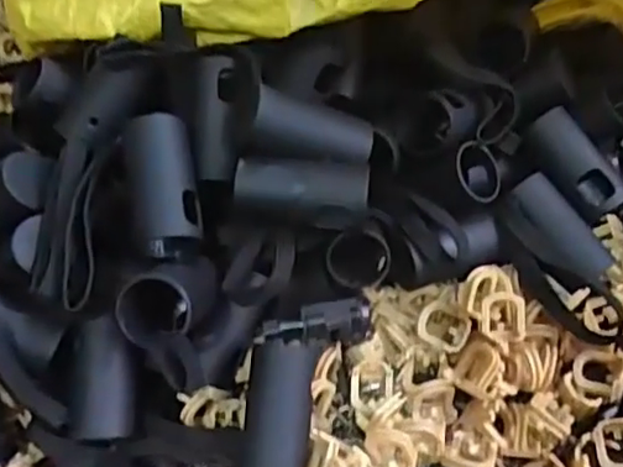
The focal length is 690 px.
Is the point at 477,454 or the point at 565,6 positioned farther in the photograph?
the point at 565,6

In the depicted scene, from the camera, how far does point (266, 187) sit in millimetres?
309

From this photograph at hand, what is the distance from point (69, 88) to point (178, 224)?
11.0 centimetres

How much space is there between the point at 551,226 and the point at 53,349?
252 millimetres

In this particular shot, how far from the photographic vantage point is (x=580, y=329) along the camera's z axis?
339 millimetres

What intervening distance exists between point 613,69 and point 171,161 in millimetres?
289

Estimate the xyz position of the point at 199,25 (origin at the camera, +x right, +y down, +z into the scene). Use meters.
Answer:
(-0.056, -0.104, 0.349)

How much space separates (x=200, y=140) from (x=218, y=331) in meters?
0.094

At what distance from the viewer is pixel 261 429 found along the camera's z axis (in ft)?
1.043

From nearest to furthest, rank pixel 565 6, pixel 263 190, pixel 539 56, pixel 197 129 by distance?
pixel 263 190 → pixel 197 129 → pixel 539 56 → pixel 565 6

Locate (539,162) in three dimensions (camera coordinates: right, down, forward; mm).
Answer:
(121, -38, 362)

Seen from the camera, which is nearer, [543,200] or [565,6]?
[543,200]

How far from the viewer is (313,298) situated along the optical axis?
0.357 m

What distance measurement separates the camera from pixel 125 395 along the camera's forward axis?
33.9 centimetres

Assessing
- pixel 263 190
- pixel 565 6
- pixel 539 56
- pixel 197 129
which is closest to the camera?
pixel 263 190

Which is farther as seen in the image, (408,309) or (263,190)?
(408,309)

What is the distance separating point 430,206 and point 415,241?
0.060ft

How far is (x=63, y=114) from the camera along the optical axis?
0.364 metres

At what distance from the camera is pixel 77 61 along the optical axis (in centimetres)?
37.4

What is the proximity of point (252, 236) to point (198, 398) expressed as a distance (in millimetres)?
85

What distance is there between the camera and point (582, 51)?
43.6cm

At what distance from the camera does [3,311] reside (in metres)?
0.327

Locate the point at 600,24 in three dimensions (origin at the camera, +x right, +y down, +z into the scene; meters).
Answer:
(0.180, -0.131, 0.425)
